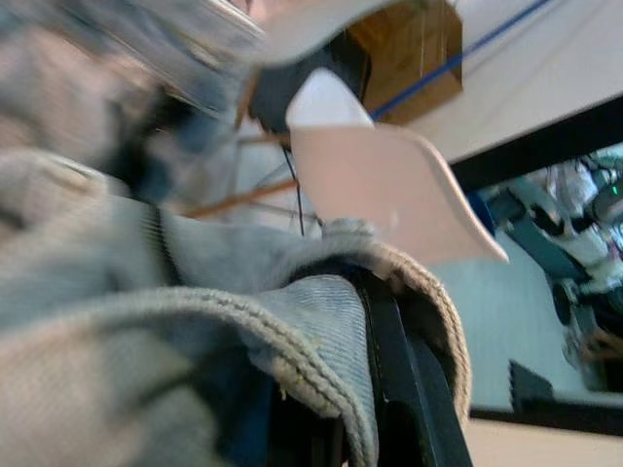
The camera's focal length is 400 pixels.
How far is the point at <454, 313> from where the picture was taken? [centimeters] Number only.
8.1
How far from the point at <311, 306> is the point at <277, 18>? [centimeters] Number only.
60.8
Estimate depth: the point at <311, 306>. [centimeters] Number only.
6.8
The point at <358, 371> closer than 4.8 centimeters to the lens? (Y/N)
N.
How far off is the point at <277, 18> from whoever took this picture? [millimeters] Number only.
581
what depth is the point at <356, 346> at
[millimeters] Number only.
65
